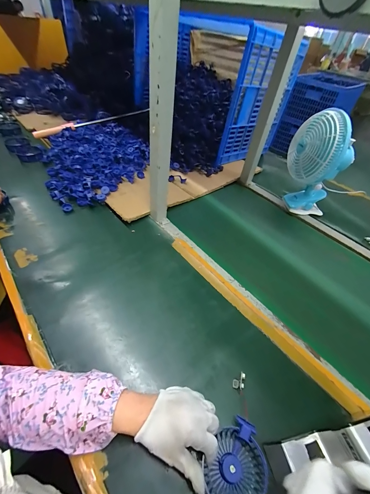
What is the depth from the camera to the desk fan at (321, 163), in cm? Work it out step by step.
Edges: (345, 111), (287, 208)
Physical span across the line of sight: about 36.7 cm
Span in the image = sqrt((345 - 287)^2 + (208 - 111)^2) = 113 px
Focal length: about 220 px
Depth = focal length * physical span / span in the image = 220 * 36.7 / 113 = 71.5 cm
